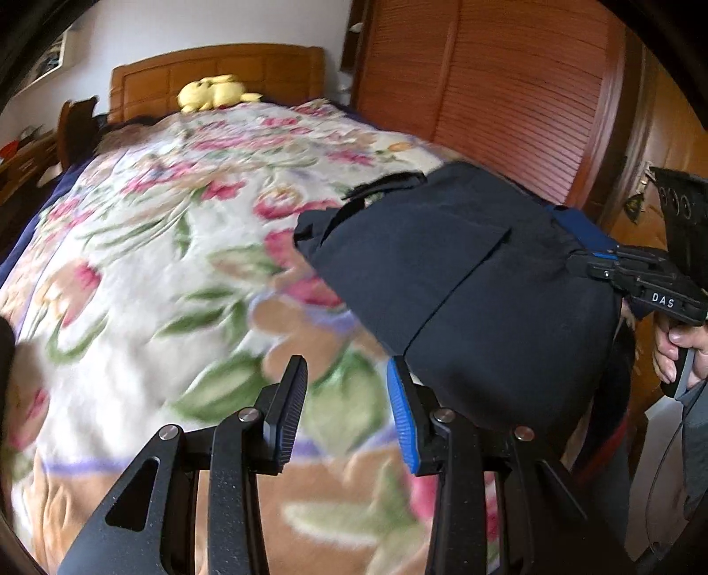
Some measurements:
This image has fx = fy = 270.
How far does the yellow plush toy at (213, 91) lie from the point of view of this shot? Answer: Estimated at 99.5 cm.
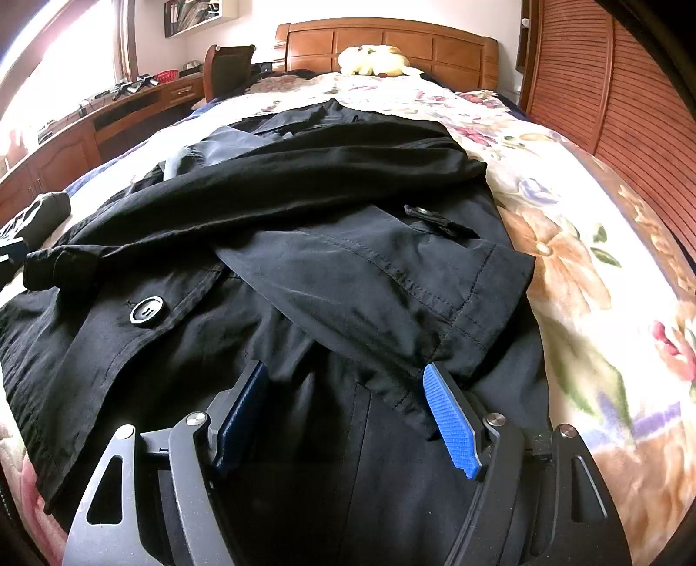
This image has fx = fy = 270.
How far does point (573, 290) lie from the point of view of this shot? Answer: Estimated at 15.0 cm.
